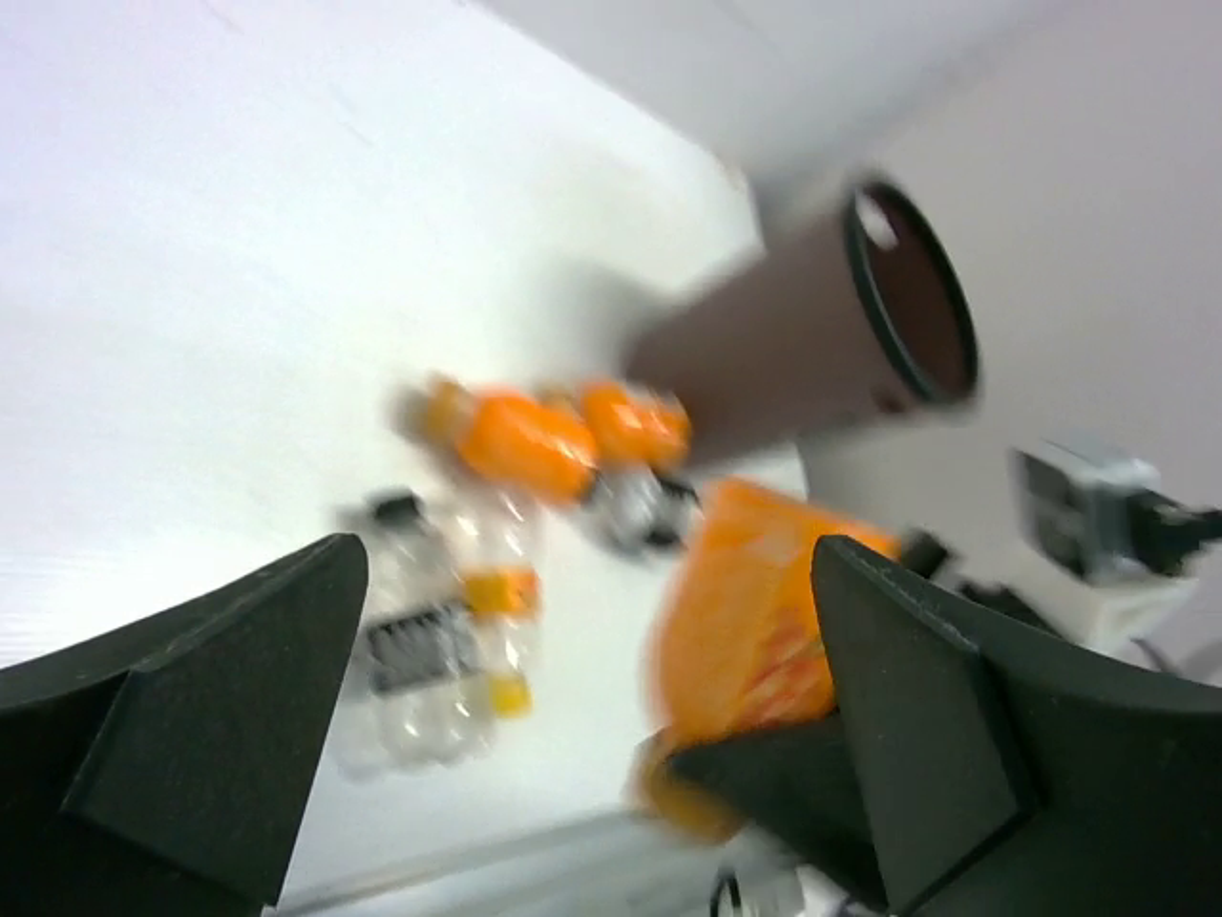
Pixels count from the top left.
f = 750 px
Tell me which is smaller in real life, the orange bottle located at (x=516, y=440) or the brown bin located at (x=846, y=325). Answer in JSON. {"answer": "orange bottle"}
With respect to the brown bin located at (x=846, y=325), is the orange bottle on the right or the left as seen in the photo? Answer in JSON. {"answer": "left"}
